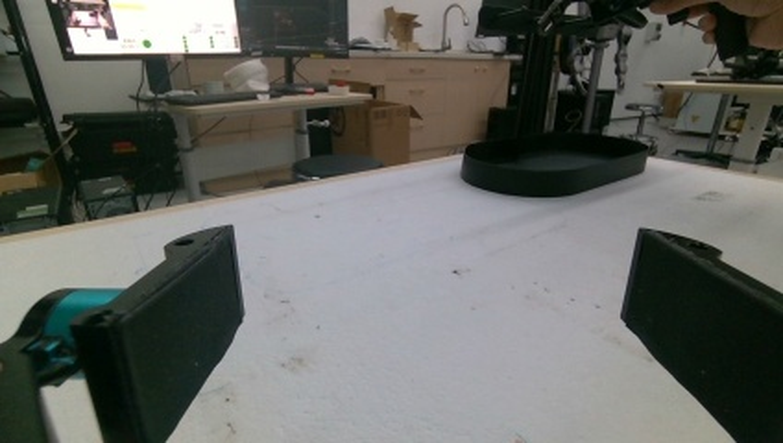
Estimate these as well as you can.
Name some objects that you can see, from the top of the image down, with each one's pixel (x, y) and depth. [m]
cardboard box: [401, 26], 3.191 m
computer monitor: [84, 28], 1.296 m
computer monitor: [268, 28], 1.761 m
wooden desk: [759, 98], 1.675 m
cardboard box: [673, 102], 4.038 m
wooden desk: [298, 106], 1.549 m
black computer tower: [569, 106], 3.622 m
cardboard box: [377, 128], 2.345 m
black computer tower: [141, 148], 2.387 m
black oval tray: [547, 165], 0.564 m
black round stool: [320, 167], 1.338 m
cardboard box: [13, 176], 1.893 m
wooden desk: [414, 303], 0.242 m

